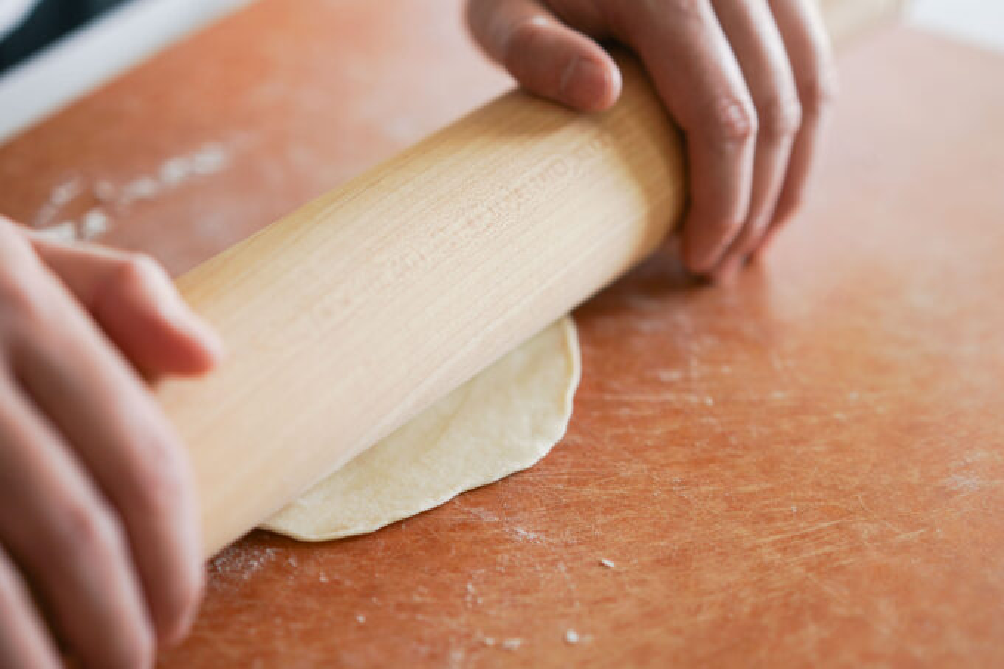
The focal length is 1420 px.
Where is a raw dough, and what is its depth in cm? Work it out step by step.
Position in the image: (449, 443)
Edges: (296, 538), (579, 364)
Size in the image = √((579 - 296)² + (538 - 364)²) = 332 px
Actual size ≈ 8.0 cm
Depth = focal length · actual size / size in the image = 1420 · 8.0 / 332 = 34.2 cm
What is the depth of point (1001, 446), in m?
0.347
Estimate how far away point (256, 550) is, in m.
0.320
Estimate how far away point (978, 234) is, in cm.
42.1
